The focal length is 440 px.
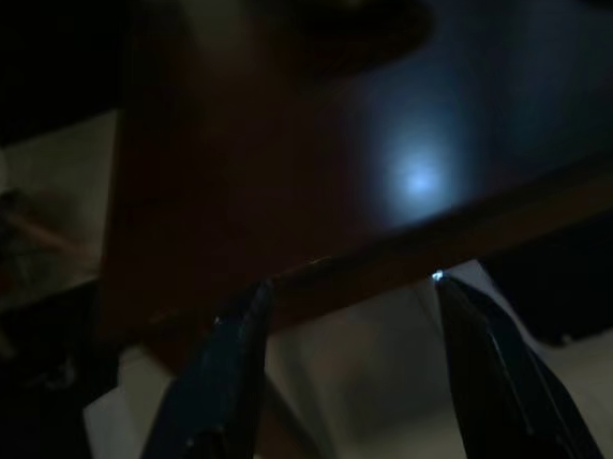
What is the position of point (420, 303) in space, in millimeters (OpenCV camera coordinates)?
(253, 164, 964)

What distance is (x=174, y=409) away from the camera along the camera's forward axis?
6.8 cm

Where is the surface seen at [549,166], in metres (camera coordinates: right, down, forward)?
(0.122, -0.032, 0.217)

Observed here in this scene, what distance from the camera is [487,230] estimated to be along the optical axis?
22.6 cm

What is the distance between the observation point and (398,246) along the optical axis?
22.1 centimetres

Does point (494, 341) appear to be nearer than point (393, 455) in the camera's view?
Yes

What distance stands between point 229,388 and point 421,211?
171 millimetres

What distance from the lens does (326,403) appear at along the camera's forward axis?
0.865 m

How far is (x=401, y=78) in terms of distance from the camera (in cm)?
31.5

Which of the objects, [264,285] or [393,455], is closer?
[264,285]

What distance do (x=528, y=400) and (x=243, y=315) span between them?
0.174 feet

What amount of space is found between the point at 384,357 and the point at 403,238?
2.419 feet

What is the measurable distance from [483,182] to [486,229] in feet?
0.081

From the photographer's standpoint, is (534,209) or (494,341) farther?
(534,209)

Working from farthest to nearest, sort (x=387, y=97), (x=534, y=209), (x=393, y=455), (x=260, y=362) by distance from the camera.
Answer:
(x=393, y=455), (x=387, y=97), (x=534, y=209), (x=260, y=362)

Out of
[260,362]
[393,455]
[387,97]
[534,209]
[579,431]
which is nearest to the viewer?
[579,431]

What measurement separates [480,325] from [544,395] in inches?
0.69

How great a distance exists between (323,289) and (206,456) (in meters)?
0.167

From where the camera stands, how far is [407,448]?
0.776 m

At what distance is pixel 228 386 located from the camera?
7.1 cm

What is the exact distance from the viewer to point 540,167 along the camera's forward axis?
0.218 metres

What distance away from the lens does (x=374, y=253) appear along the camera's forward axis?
22.0 cm

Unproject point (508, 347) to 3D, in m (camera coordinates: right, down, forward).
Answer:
(0.036, 0.021, 0.076)
